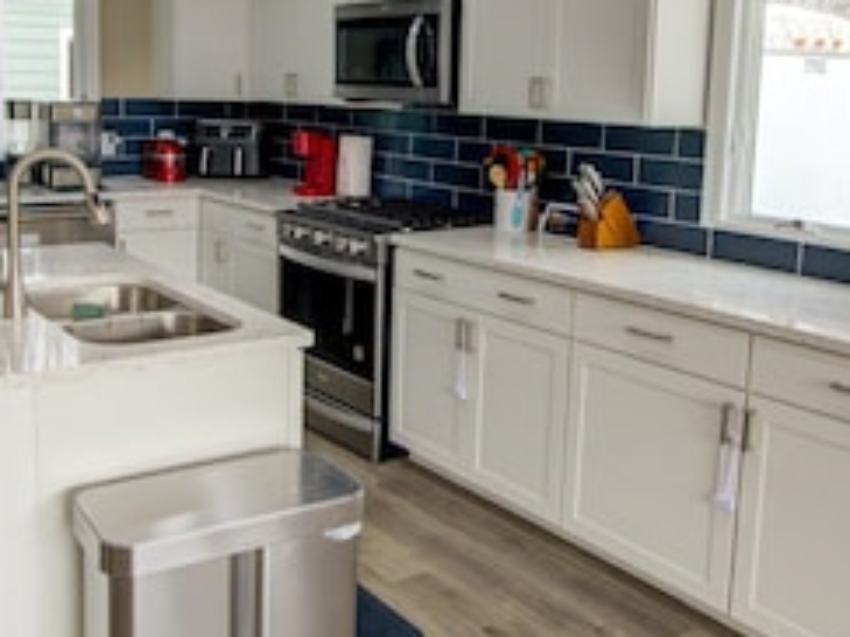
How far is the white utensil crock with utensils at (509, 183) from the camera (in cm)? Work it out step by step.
Edges: (512, 145), (512, 231)
Physical size ≈ 32.9 cm
Size in pixels = 231 - 145 = 86 px
Focal length ≈ 1020 px
Distance from the camera = focal length × physical size / size in pixels = 1020 × 32.9 / 86 = 390.2 cm
